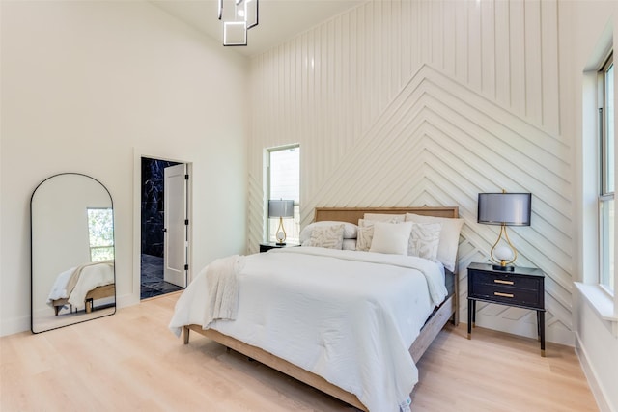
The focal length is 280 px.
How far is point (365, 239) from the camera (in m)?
3.289
